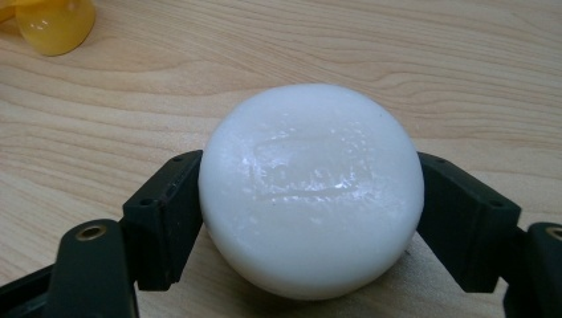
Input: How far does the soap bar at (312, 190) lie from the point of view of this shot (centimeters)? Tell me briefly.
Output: The soap bar at (312, 190) sits 7.2 centimeters from the camera.
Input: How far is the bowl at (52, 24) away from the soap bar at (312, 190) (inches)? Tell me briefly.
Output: The distance separating the bowl at (52, 24) and the soap bar at (312, 190) is roughly 6.2 inches.
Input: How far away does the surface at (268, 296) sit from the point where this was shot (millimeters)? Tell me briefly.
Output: In this image, the depth of the surface at (268, 296) is roughly 96 millimeters.
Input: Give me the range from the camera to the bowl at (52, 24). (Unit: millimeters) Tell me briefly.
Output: Seen from the camera, the bowl at (52, 24) lies at a depth of 141 millimeters.
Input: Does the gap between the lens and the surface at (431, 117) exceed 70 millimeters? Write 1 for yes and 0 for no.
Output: 1
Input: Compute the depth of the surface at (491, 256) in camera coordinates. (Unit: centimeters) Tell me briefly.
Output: The surface at (491, 256) appears at a camera distance of 6.7 centimeters.
